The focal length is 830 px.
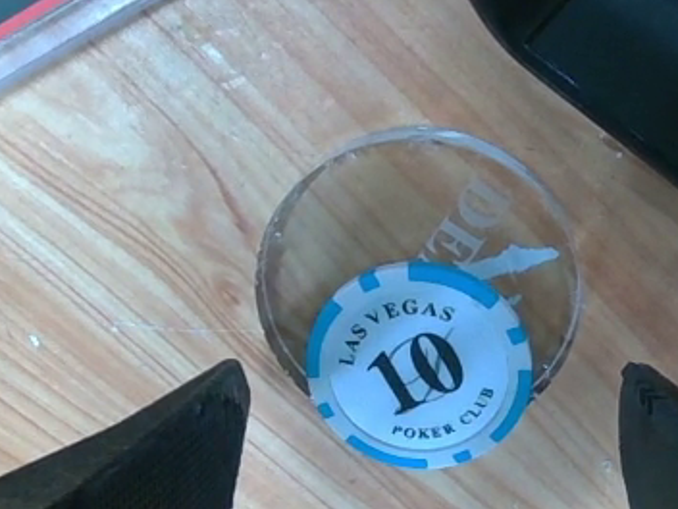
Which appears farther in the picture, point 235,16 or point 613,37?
point 235,16

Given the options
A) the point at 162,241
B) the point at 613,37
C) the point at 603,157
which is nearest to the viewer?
the point at 613,37

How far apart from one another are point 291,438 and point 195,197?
52 mm

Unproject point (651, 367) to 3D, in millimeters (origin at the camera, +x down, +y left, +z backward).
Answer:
(20, -55, -138)

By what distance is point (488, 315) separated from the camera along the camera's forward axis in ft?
0.452

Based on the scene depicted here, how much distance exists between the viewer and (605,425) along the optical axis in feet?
0.509

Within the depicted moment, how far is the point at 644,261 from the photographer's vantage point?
0.468 ft

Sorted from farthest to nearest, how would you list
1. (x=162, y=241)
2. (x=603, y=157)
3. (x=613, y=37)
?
(x=162, y=241)
(x=603, y=157)
(x=613, y=37)

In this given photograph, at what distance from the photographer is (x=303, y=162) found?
0.488 ft

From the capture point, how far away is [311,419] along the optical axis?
0.167 m

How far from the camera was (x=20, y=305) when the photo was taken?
0.557 feet

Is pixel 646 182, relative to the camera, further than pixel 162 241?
No

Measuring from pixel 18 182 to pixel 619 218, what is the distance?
10.9 centimetres

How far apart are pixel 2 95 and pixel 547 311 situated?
103 millimetres

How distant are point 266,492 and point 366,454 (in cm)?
3.3

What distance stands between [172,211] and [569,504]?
3.80 inches

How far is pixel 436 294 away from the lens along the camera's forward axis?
5.45 inches

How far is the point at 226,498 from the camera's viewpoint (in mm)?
137

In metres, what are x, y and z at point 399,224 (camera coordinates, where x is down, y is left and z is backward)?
(-0.005, -0.011, -0.149)

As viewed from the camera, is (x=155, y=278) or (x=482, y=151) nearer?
(x=482, y=151)

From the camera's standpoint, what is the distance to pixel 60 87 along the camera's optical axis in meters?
0.153

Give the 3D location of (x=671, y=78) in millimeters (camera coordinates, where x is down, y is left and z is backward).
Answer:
(-25, -47, -112)

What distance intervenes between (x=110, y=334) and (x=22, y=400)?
2.6 centimetres
